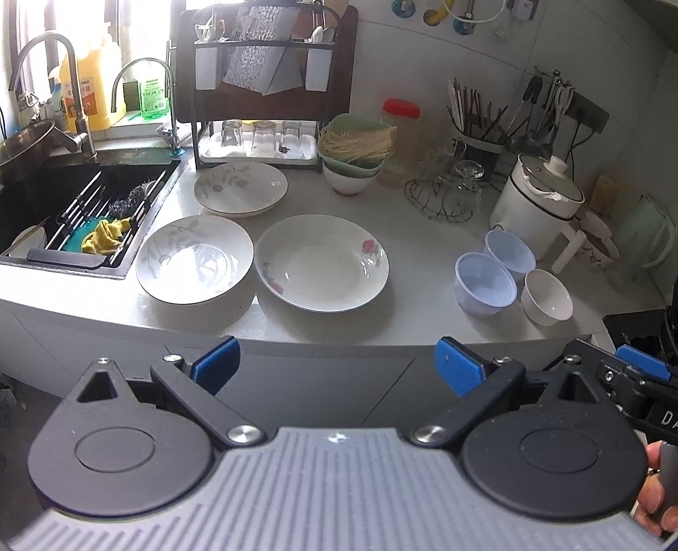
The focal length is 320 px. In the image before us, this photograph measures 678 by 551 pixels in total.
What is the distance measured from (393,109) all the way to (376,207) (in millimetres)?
258

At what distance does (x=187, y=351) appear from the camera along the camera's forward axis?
1.334ft

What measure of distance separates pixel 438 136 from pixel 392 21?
31.3cm

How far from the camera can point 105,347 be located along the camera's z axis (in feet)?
1.324

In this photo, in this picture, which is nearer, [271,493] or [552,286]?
[271,493]

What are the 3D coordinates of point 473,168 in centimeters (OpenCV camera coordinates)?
(26.8, -20.0, 58.6)

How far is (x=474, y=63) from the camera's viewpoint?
0.658 meters

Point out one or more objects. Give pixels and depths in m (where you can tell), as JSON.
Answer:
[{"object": "sink", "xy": [64, 204]}, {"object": "counter", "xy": [420, 259], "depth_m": 0.564}]

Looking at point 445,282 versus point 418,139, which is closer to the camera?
point 445,282

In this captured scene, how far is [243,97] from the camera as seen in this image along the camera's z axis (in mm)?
596

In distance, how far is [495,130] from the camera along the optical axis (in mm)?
689

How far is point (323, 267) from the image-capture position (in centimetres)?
50.5

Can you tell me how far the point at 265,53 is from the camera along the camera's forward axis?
0.505 meters

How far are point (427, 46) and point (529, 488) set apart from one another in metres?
0.855

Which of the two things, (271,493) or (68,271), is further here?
(68,271)

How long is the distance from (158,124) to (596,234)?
1270mm

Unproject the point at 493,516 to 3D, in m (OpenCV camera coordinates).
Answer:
(0.025, 0.040, 0.035)

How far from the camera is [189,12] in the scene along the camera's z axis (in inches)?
18.93
